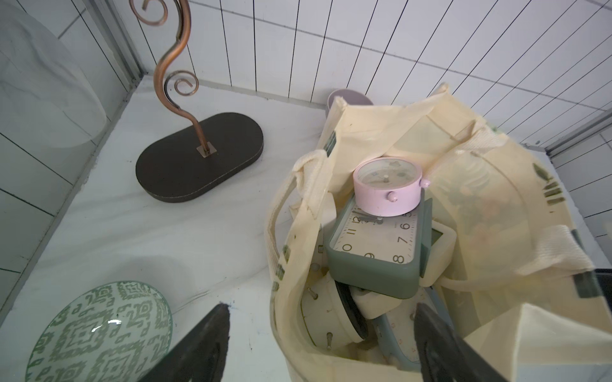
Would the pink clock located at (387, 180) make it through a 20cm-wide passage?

yes

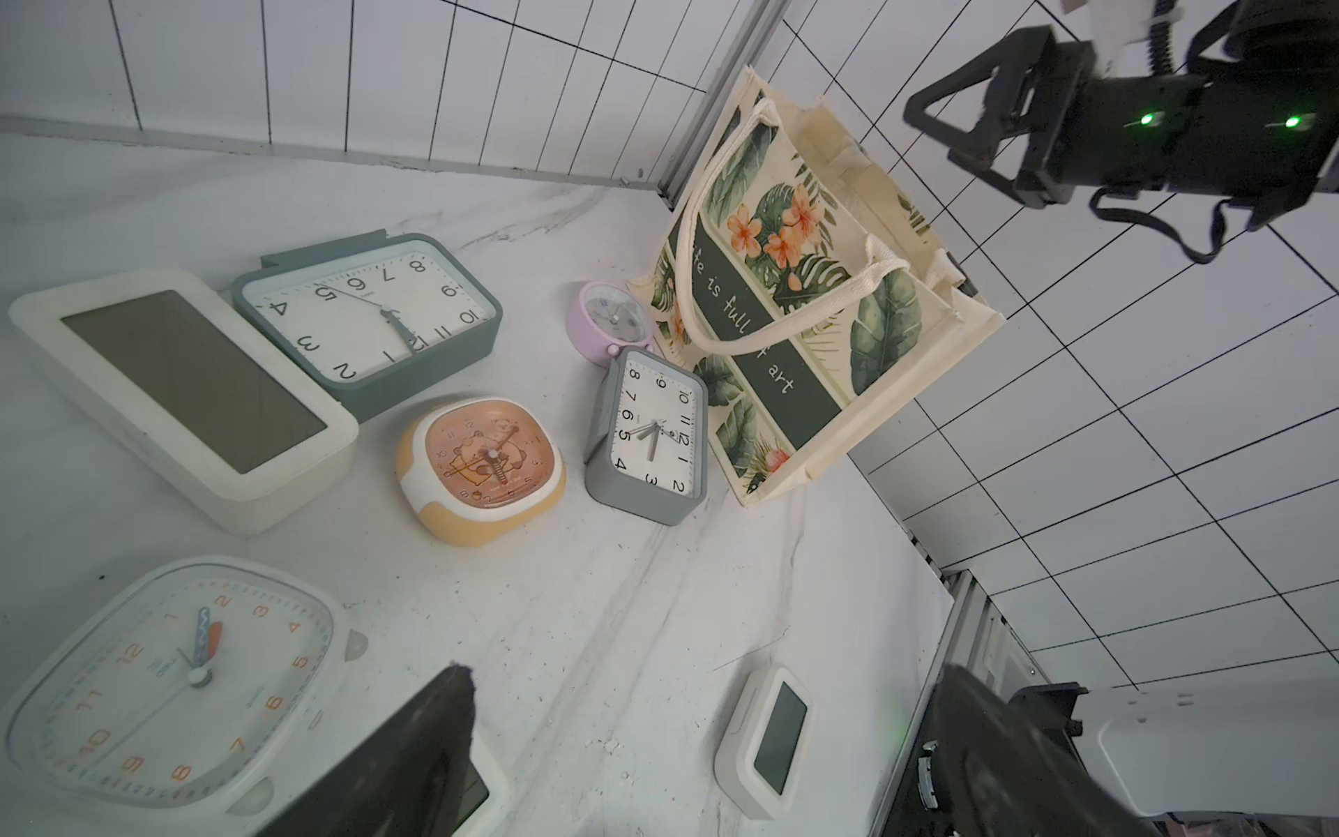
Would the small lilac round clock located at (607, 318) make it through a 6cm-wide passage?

no

